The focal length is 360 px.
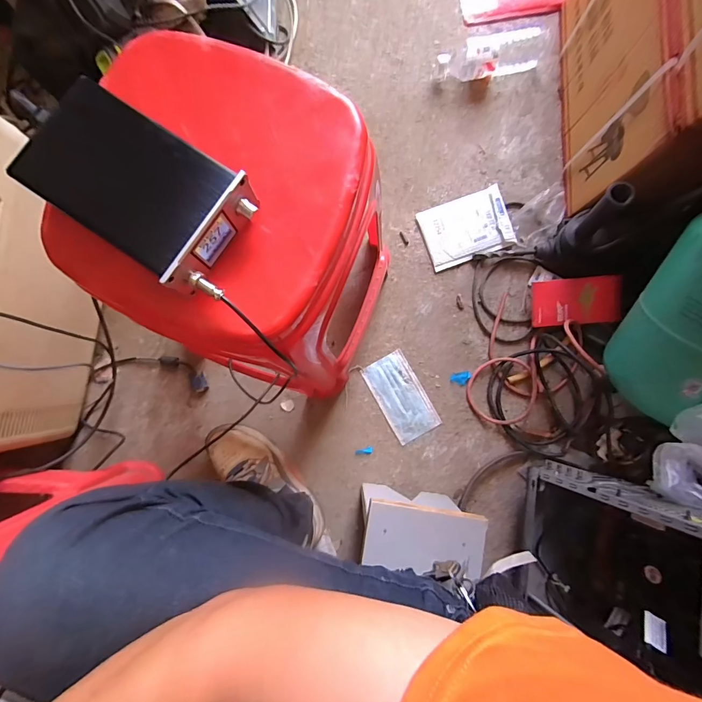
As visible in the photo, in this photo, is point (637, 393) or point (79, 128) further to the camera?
point (637, 393)

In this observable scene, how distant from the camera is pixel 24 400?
56.2 centimetres

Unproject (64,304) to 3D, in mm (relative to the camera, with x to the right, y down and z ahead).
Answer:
(-480, -78, 601)

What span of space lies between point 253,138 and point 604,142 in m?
0.647

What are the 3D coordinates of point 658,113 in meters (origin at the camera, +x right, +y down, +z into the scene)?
(0.446, -0.345, 0.522)

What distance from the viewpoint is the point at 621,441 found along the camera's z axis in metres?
0.640

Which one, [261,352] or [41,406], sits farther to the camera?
[41,406]

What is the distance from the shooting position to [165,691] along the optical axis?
193 millimetres

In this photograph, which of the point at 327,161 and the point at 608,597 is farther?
the point at 608,597

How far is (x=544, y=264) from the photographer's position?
28.75 inches

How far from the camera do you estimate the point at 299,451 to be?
70.4 cm

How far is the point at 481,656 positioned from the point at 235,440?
0.586m

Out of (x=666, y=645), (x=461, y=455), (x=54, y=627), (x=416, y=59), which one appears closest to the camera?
(x=54, y=627)

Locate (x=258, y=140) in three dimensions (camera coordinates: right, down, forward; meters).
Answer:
(-0.083, -0.190, 0.325)

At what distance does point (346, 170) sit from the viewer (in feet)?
1.070

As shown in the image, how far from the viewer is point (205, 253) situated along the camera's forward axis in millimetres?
295

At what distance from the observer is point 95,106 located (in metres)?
0.279

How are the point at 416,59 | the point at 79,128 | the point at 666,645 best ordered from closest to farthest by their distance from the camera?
the point at 79,128
the point at 666,645
the point at 416,59

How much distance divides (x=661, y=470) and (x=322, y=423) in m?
0.530

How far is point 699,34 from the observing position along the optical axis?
451 mm

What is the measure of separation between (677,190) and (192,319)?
75.0 centimetres

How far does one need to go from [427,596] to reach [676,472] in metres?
0.378

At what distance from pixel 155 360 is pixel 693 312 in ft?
2.914
